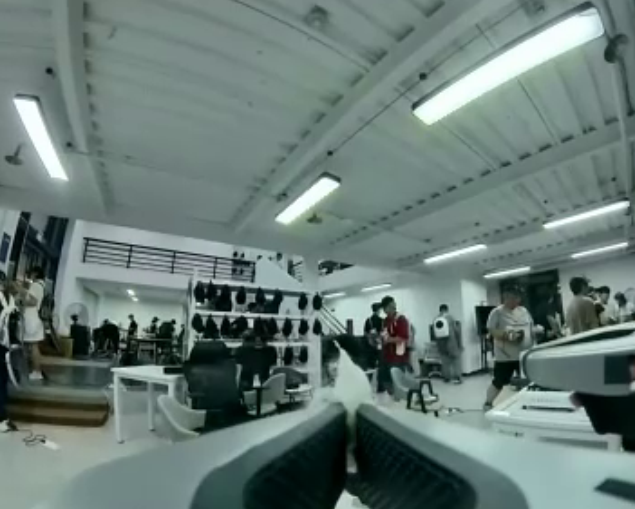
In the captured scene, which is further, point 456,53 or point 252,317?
point 252,317

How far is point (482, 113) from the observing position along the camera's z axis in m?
1.897

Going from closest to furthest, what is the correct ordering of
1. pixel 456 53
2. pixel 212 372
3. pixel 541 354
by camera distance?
pixel 541 354 < pixel 456 53 < pixel 212 372

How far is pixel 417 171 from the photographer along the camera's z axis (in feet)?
9.282

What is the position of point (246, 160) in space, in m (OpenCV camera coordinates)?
(-0.731, -0.969, 2.730)

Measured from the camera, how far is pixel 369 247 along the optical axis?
4.512m

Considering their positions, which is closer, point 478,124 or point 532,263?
point 478,124

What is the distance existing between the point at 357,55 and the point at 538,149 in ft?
6.784

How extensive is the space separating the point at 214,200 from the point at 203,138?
1283 mm

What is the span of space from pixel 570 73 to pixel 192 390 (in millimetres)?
3883

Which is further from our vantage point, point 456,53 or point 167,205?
point 167,205

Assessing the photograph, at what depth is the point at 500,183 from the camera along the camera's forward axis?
2.598 meters

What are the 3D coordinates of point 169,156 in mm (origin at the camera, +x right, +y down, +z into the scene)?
(-1538, -1014, 2613)

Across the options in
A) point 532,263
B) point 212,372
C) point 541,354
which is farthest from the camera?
point 532,263

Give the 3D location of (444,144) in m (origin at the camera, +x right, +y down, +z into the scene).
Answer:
(1.185, -1.071, 2.346)

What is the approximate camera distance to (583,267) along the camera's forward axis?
3794mm

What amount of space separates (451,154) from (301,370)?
138.75 inches

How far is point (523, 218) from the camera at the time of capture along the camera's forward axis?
368.4cm

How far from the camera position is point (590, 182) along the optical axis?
2460mm

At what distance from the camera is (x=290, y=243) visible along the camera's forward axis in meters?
4.579

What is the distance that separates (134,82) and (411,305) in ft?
16.026

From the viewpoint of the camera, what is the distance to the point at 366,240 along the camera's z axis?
13.959 ft

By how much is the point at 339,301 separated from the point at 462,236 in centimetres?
251.7
